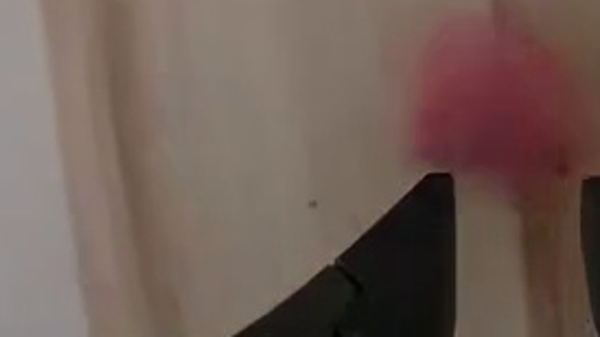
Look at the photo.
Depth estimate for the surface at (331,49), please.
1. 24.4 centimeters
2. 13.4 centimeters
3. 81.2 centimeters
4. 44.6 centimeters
2
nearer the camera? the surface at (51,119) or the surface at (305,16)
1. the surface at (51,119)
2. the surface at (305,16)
2
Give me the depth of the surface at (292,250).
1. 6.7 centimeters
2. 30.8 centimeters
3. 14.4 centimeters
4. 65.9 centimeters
3
